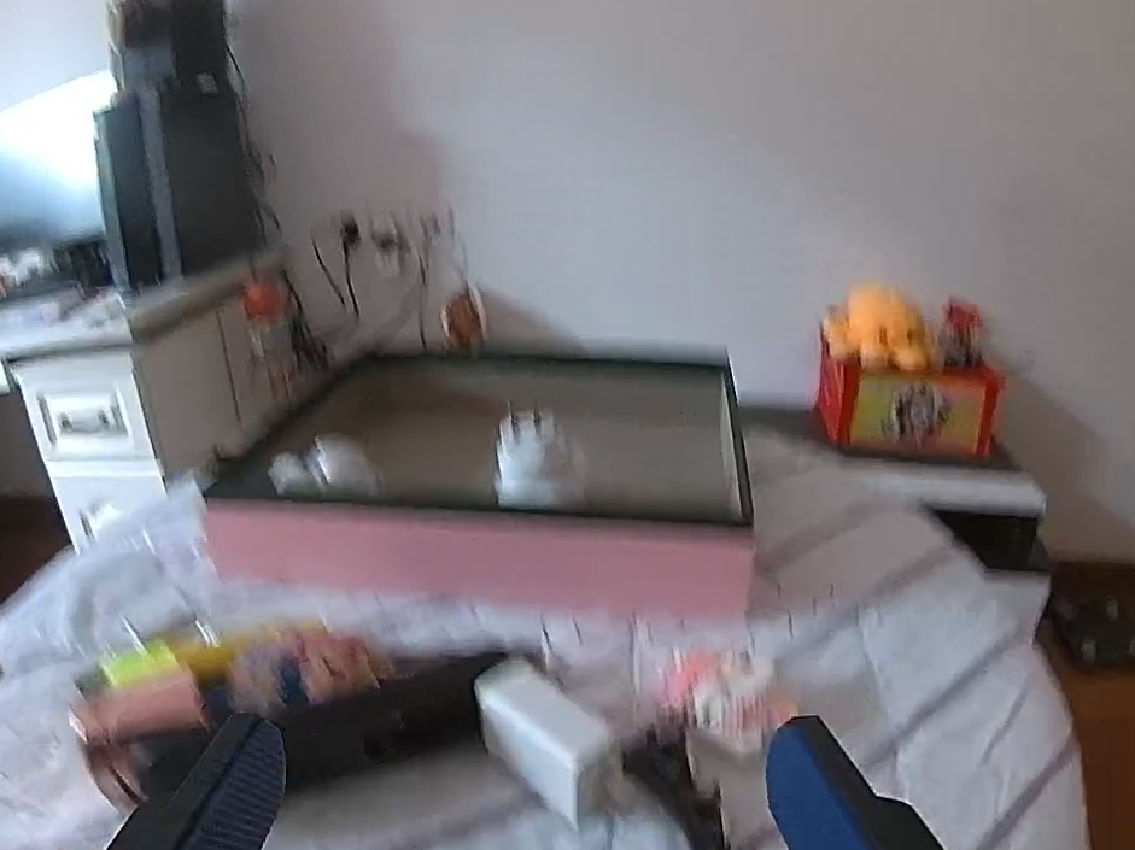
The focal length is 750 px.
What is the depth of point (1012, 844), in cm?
20.6
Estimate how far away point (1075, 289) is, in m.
1.15
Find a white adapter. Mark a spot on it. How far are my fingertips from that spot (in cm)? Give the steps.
Where the fingertips would meet: pixel (526, 737), depth ≈ 12.9 cm
White adapter: pixel (542, 736), depth ≈ 23.7 cm
Ahead = object depth − fingertip depth = 23.7 − 12.9 = 10.8 cm
Right of the fingertips ≈ 0.6 cm
Down from the fingertips ≈ 3.0 cm
Straight-line distance = √(ahead² + right² + down²) = √(10.8² + 0.6² + 3.0²) = 11.2 cm
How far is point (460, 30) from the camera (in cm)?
115.3
